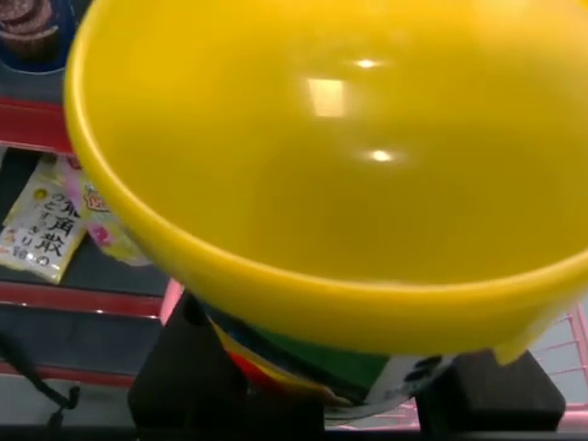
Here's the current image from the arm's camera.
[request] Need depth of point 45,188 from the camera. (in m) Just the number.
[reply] 0.717
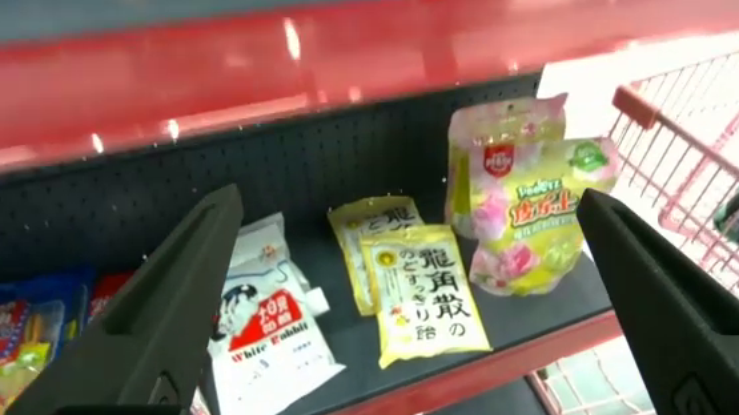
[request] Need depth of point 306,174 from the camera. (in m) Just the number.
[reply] 0.617
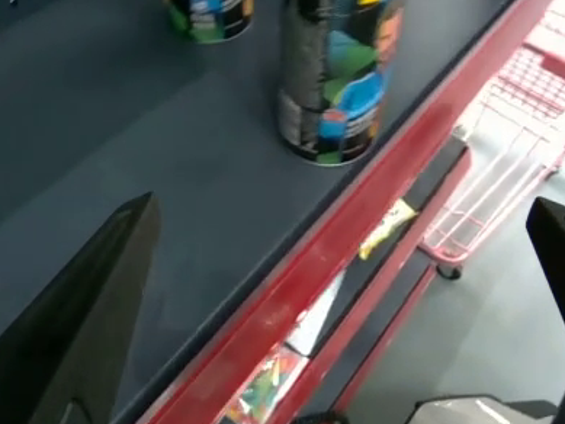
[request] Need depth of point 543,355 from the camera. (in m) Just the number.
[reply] 1.237
